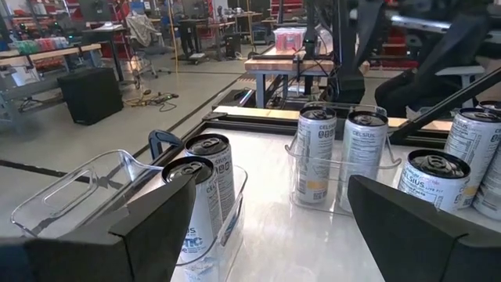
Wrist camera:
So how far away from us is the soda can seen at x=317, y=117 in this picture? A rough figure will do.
38 centimeters
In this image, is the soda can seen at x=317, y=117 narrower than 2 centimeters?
no
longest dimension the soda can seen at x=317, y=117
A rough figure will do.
16 centimeters
